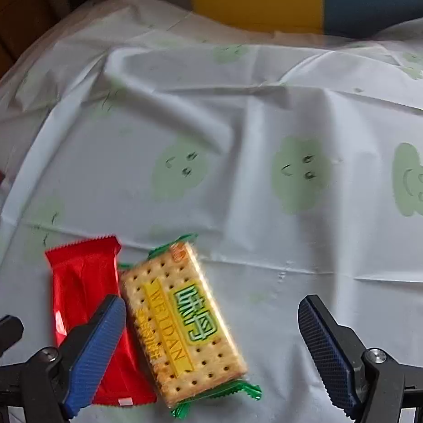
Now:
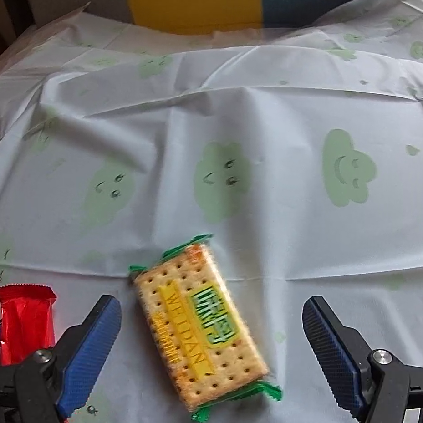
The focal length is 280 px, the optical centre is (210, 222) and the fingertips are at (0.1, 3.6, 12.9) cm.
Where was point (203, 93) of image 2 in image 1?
[282, 87]
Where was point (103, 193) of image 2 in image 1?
[173, 169]
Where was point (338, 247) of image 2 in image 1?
[402, 254]
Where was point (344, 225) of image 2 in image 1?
[409, 234]
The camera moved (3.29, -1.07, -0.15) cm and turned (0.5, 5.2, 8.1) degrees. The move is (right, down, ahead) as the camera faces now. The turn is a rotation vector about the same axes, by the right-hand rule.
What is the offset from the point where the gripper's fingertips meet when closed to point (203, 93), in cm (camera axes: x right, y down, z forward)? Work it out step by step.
Same point in image 1: (282, 87)
Lens distortion: too large to triangulate
Estimated depth ≈ 23.8 cm
Right of the camera ≈ -0.6 cm
Down from the camera ≈ -11.9 cm
Offset = (right, down, depth) - fingertips = (-0.6, -11.9, 23.8) - (0.1, 3.6, 12.9) = (-0.7, -15.5, 10.9) cm
Is that point where the fingertips would close? no
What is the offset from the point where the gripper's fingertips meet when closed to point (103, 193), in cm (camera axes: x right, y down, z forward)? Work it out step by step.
Same point in image 1: (173, 169)
Lens distortion: too large to triangulate
Estimated depth ≈ 21.5 cm
Right of the camera ≈ -8.7 cm
Down from the camera ≈ -2.4 cm
Offset = (right, down, depth) - fingertips = (-8.7, -2.4, 21.5) - (0.1, 3.6, 12.9) = (-8.8, -6.0, 8.6) cm
Is that point where the fingertips would close? no
